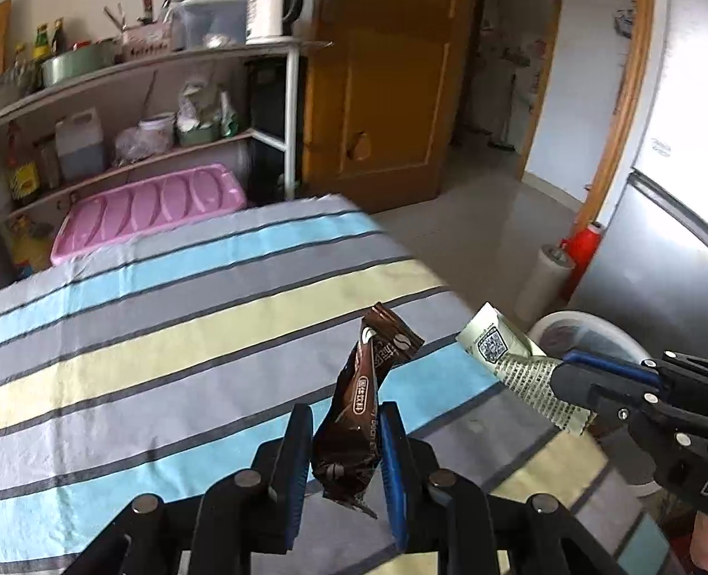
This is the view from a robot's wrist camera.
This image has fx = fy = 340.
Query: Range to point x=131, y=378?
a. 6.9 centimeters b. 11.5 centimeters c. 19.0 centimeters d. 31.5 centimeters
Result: c. 19.0 centimeters
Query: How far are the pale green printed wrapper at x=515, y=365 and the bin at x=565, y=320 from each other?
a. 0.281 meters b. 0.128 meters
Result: a. 0.281 meters
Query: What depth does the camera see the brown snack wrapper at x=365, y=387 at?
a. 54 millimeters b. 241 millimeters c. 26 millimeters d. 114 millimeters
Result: d. 114 millimeters
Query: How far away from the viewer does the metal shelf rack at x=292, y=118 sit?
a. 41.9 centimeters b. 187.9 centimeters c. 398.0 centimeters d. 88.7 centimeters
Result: d. 88.7 centimeters
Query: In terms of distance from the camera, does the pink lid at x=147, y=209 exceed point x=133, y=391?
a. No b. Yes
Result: b. Yes
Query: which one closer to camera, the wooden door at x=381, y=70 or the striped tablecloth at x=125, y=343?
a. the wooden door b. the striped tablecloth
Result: b. the striped tablecloth
